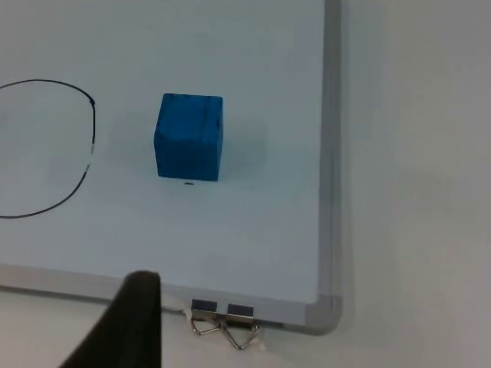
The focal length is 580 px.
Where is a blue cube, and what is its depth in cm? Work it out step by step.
Pixel: (188, 137)
Edges: (185, 179), (191, 95)
Apparent span = sqrt((191 - 185)^2 + (179 - 95)^2) = 84 px
Real span: about 6.7 cm
Distance from the camera = focal length * real span / apparent span = 580 * 6.7 / 84 = 46.3 cm
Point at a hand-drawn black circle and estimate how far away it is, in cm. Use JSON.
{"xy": [10, 149], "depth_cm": 50.5}
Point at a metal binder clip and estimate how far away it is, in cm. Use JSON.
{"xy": [215, 326], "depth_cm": 39.6}
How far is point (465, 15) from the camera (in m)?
0.589
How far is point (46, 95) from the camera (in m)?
0.546
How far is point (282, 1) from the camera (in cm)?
61.5
